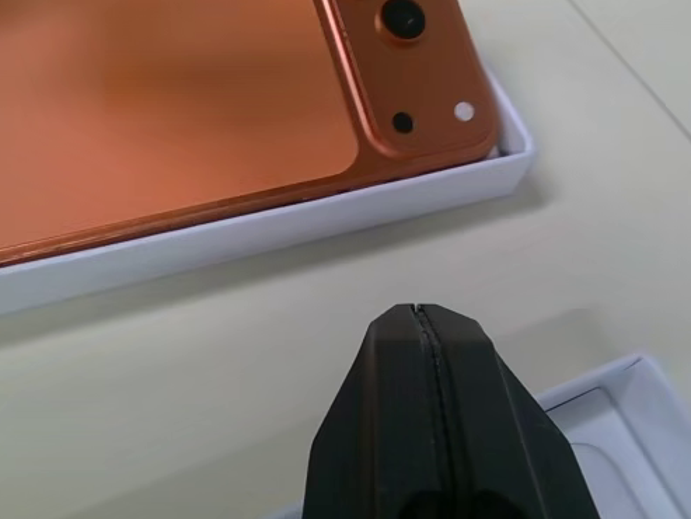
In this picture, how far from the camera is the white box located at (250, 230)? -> 0.18 meters
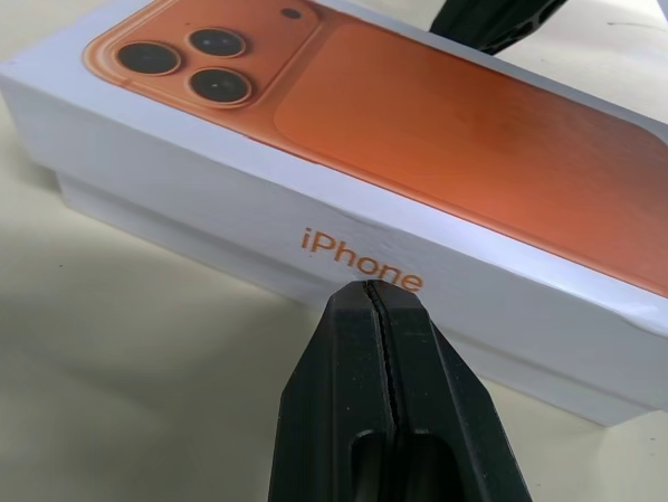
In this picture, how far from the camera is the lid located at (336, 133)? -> 0.10 meters
